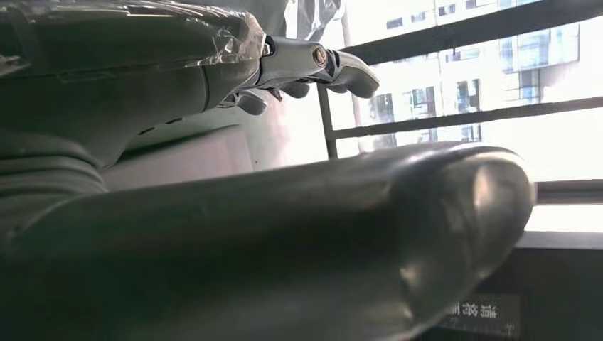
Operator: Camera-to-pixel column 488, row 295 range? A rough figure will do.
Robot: roughly 28 cm
